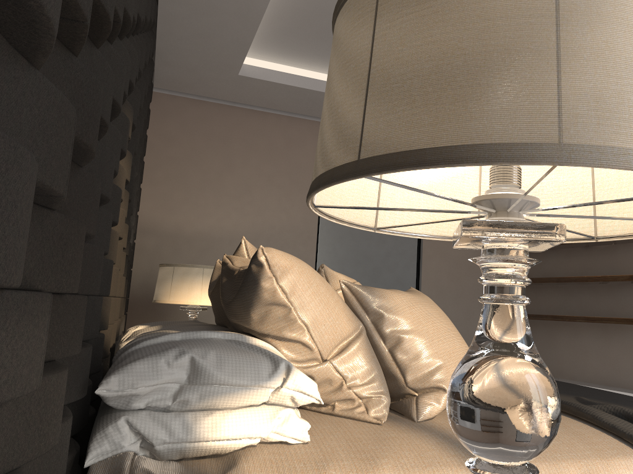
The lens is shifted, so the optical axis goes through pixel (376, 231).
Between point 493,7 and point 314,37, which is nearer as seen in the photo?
point 493,7

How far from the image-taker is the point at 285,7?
3277 millimetres

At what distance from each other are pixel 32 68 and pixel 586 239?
707mm

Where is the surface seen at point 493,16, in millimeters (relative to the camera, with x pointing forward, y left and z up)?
(449, -97, 177)

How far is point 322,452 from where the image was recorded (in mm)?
1164

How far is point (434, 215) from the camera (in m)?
0.86

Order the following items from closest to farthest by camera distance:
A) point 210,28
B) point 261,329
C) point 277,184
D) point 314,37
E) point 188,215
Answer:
1. point 261,329
2. point 210,28
3. point 314,37
4. point 188,215
5. point 277,184

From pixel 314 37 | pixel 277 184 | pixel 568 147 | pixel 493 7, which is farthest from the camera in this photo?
pixel 277 184

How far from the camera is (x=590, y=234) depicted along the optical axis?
80 centimetres

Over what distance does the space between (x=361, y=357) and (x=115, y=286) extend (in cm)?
91

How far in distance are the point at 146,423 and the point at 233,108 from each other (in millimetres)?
3720

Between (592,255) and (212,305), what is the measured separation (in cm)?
358

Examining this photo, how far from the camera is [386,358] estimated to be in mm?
1553

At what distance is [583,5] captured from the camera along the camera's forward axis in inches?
17.4

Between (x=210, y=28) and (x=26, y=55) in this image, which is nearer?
(x=26, y=55)

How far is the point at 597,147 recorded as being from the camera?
0.41 metres

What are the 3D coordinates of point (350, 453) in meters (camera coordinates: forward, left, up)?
(1.18, 0.06, -0.48)

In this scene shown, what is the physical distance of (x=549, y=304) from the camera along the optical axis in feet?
16.4

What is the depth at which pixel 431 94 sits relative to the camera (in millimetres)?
455

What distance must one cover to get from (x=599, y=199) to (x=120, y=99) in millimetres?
966

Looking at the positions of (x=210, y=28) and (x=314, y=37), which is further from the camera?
(x=314, y=37)

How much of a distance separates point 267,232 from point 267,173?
19.2 inches

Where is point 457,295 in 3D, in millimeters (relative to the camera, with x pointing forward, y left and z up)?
(5031, -747, -596)
